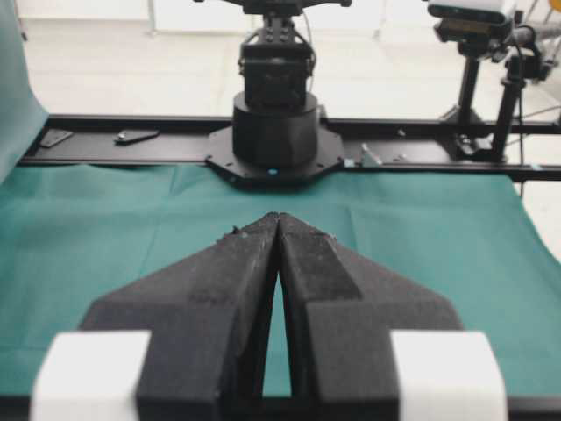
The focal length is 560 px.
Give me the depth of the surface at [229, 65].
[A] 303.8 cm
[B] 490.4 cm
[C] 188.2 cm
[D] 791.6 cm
[A] 303.8 cm
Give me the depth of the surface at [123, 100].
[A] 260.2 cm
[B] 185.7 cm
[A] 260.2 cm
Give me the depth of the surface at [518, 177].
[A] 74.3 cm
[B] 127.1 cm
[A] 74.3 cm
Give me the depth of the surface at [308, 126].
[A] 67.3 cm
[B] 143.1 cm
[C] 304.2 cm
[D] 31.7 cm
[A] 67.3 cm
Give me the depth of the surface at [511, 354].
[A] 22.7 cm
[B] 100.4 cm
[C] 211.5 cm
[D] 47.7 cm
[D] 47.7 cm
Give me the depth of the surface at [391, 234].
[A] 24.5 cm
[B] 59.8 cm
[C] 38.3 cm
[B] 59.8 cm
